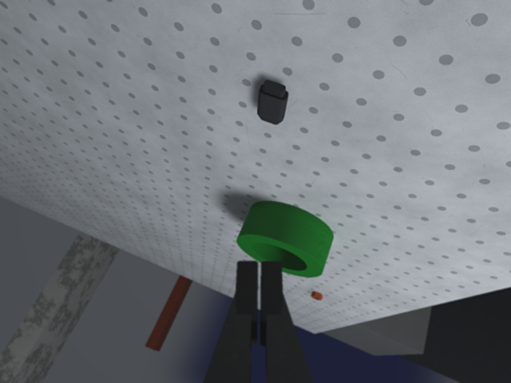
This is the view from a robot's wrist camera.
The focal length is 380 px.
Prompt: Estimate depth: the point at 435,142. I need it in m.
Response: 0.277

Prompt: Let me know whether the nut at 316,295 is farther from the camera than 1 m. Yes or no?
Response: No

Prompt: The plug at 272,102 is it farther from camera than the point at 110,80? Yes or no?
Response: No

